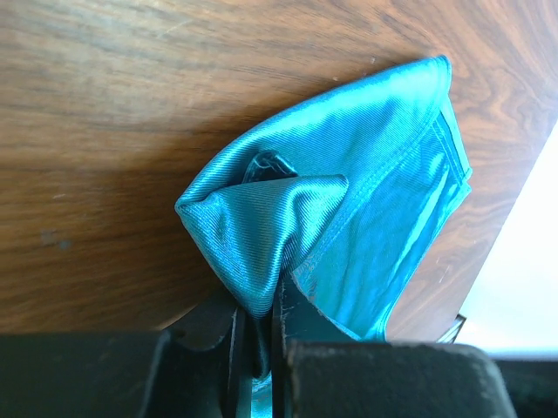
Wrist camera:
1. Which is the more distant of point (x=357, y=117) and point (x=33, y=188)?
point (x=357, y=117)
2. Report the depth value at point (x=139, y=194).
10.3 cm
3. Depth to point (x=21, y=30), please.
7.0 cm
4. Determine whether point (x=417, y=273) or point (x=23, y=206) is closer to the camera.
point (x=23, y=206)
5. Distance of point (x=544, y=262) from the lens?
56.6 cm
